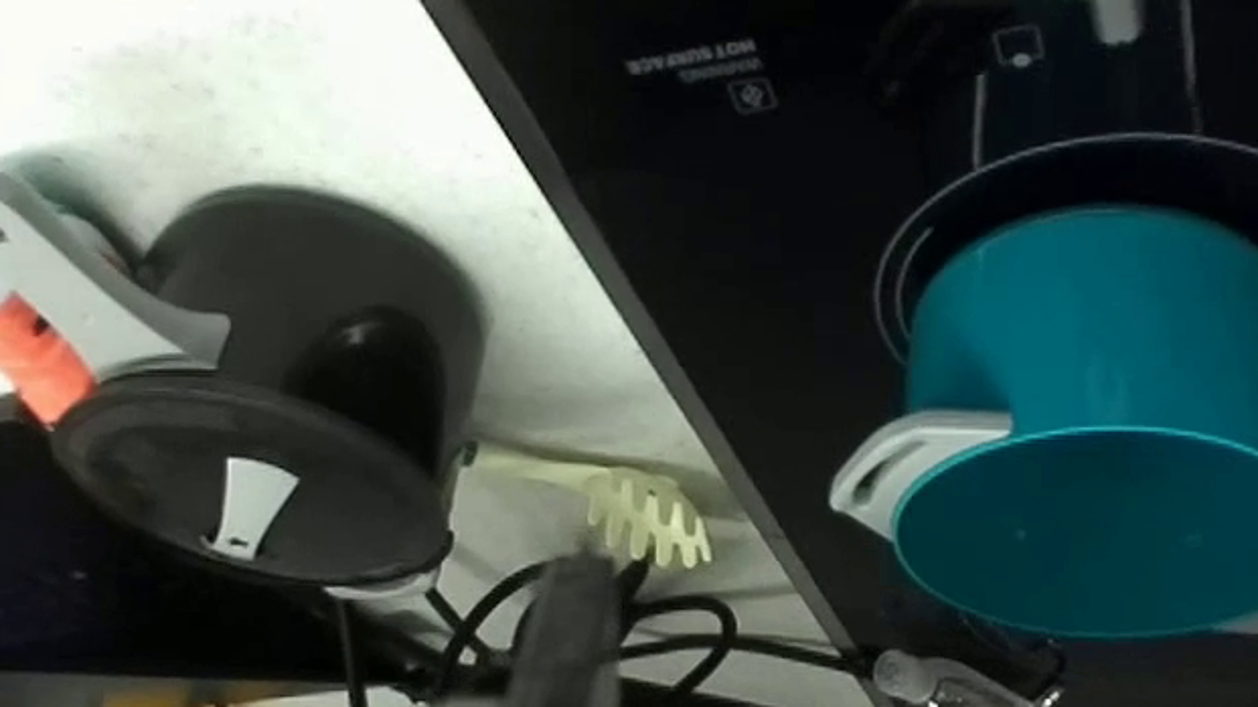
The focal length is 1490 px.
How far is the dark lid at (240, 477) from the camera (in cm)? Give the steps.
Physical size ≈ 11.2 cm
Opposite edges: (58, 424), (449, 538)
Size in the image = √((449 − 58)² + (538 − 424)²) = 407 px
Distance = focal length × physical size / size in the image = 1490 × 11.2 / 407 = 41.0 cm
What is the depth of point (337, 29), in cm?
38.9
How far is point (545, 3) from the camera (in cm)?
36.9
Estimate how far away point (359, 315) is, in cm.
43.1
